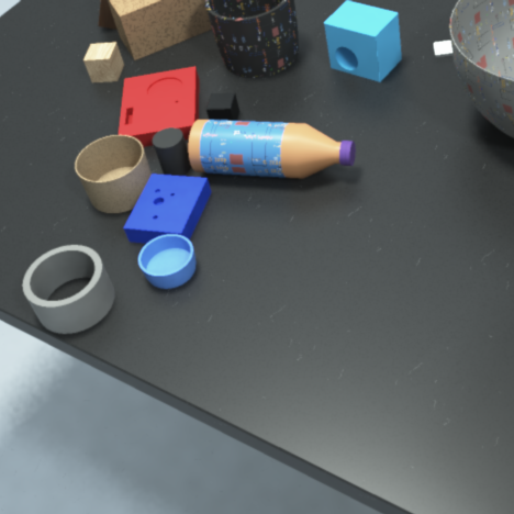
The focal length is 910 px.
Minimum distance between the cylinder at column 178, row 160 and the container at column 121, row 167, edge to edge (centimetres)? 1.4 centimetres
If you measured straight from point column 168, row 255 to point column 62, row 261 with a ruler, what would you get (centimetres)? 12.4 centimetres
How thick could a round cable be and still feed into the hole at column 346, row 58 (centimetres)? 3.7 centimetres
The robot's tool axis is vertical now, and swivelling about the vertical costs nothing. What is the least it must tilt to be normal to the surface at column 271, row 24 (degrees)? 89 degrees
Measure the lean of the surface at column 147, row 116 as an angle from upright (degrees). 90 degrees
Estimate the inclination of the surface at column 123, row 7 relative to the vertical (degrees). 89 degrees
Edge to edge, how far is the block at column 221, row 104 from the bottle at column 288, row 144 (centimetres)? 4.1 centimetres
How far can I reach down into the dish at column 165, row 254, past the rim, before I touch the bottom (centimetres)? 2.0 centimetres
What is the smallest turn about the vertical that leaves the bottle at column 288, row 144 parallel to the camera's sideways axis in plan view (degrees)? 16 degrees
